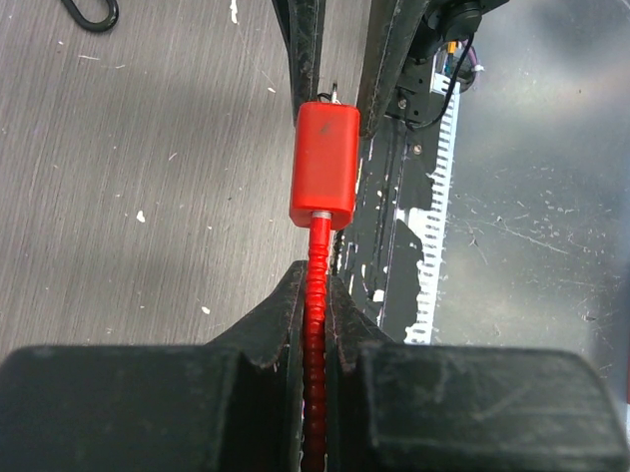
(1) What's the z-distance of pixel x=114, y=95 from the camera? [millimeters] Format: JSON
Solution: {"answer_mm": 363}
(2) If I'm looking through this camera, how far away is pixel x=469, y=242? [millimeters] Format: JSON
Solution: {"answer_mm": 476}
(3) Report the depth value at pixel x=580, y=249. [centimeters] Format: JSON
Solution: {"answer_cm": 53.5}
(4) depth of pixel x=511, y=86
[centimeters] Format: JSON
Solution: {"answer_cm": 51.7}
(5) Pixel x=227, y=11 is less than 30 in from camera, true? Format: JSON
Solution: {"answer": true}
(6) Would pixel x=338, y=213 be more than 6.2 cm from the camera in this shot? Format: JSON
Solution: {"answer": true}
